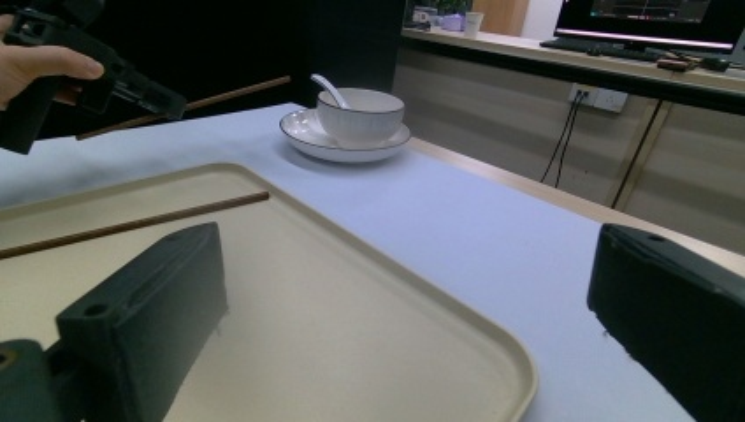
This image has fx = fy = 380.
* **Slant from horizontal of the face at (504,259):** 0°
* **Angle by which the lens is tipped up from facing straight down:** 59°
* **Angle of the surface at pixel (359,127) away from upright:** 5°
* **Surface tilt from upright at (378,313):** 89°
